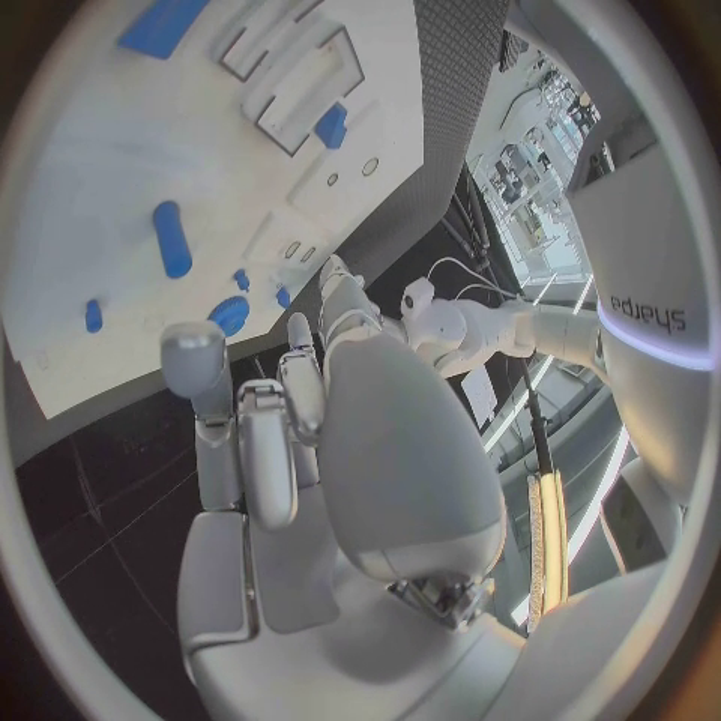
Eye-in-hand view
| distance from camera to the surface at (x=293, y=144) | 0.10 m. |
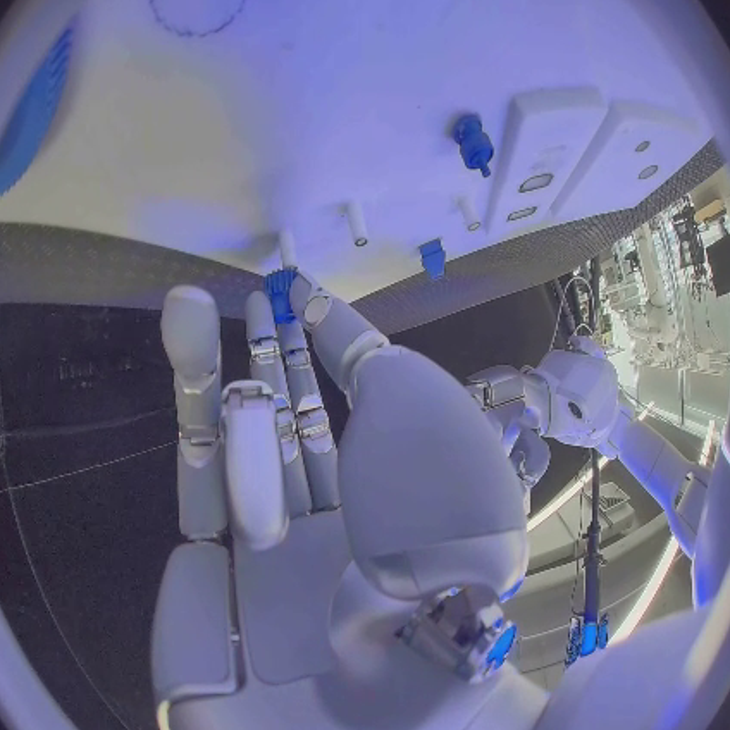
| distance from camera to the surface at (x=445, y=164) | 0.10 m. |
